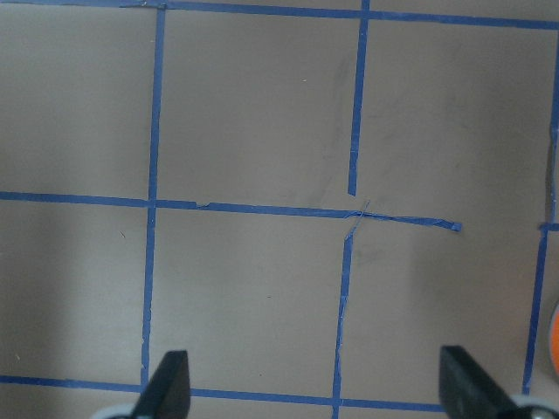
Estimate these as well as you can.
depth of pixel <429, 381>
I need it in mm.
Roughly 510mm.
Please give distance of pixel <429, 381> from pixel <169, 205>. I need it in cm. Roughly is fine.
approx 39cm
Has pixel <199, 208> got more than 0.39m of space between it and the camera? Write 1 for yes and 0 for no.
1
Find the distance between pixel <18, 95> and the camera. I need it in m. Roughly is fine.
The depth is 0.49m.
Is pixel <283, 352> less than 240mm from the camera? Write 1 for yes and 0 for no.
0
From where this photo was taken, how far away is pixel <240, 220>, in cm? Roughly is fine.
It's about 50cm away.
